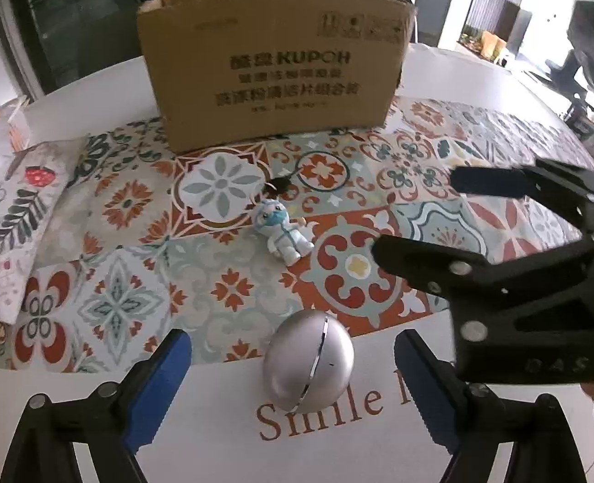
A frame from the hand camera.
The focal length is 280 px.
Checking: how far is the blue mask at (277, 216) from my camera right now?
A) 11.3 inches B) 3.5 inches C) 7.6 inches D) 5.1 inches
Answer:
C
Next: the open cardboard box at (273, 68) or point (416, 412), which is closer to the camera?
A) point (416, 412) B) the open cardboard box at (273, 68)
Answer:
A
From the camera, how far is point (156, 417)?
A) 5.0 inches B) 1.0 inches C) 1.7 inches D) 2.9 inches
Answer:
D
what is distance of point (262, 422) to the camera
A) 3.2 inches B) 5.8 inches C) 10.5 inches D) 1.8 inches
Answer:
B
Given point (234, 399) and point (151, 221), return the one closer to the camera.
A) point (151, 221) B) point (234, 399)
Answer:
B
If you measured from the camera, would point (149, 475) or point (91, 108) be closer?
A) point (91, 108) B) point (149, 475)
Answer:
B
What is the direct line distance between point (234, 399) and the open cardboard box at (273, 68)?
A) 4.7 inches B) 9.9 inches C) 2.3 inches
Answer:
B
